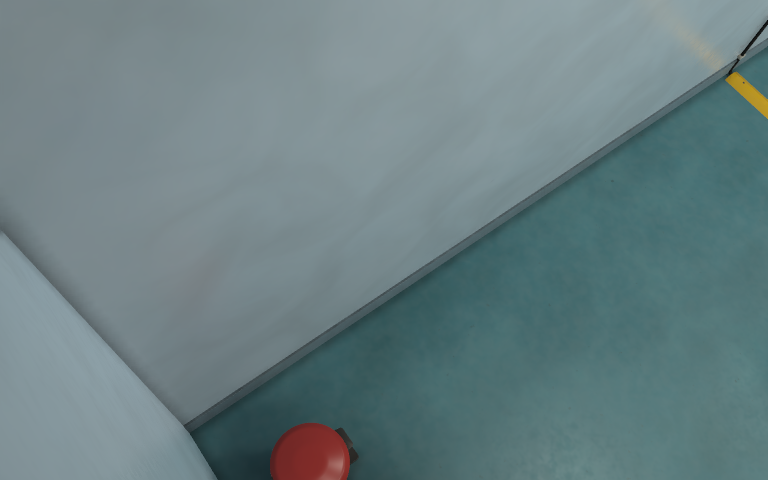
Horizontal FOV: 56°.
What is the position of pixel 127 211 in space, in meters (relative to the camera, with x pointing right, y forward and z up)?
(-0.463, 1.291, 0.051)

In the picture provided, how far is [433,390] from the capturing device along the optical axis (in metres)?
2.73

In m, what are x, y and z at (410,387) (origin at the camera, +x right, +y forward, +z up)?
(0.101, 2.733, -0.564)

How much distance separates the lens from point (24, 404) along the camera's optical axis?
60.6 cm

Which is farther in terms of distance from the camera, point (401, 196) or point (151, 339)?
point (401, 196)

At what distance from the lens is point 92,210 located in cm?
122.4

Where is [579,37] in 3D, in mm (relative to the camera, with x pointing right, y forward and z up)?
(542, 1983, 562)

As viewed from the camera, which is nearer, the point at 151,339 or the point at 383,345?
the point at 151,339

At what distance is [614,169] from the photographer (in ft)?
10.59

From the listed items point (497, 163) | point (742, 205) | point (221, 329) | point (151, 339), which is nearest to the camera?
point (151, 339)

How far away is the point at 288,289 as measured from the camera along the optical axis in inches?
83.10

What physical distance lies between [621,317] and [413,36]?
1889 millimetres

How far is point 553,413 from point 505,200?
84.3cm

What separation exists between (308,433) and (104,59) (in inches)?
61.16

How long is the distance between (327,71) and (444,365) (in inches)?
66.36

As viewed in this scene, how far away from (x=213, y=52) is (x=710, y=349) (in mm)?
2494

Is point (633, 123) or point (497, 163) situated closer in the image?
point (497, 163)

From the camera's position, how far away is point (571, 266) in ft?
9.85

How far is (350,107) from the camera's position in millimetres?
1497

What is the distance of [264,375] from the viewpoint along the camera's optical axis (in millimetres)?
2623

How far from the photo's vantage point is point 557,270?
299.1 cm

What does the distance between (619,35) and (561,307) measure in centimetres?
116.9

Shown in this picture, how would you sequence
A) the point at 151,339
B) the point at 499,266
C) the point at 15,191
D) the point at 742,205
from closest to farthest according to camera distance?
1. the point at 15,191
2. the point at 151,339
3. the point at 499,266
4. the point at 742,205
